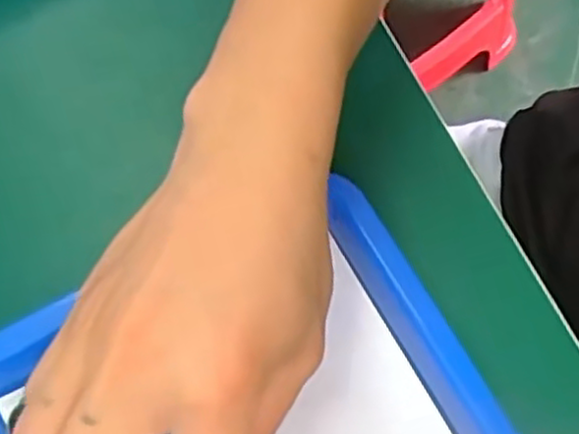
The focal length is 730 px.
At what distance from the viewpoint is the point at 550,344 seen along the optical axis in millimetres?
364

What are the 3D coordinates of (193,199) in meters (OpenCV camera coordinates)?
(-0.029, -0.005, 0.232)

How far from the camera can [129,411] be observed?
0.214m

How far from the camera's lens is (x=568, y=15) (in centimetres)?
118.0

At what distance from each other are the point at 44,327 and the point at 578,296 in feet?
0.866

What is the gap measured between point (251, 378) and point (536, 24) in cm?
111.3

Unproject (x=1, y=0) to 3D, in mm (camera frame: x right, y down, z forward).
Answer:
(-135, -103, 366)

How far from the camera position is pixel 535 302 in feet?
1.206

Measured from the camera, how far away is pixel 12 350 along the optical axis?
0.919 feet

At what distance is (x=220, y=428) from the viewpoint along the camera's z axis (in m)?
0.207

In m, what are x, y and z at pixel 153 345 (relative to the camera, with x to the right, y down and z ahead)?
(-0.037, 0.036, 0.208)

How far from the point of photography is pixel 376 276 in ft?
0.950

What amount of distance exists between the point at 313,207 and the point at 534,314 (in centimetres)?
18.5

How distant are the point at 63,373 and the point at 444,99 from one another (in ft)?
3.203

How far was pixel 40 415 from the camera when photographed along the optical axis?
0.225 m

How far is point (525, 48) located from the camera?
3.817 feet

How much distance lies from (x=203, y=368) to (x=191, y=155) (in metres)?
0.073
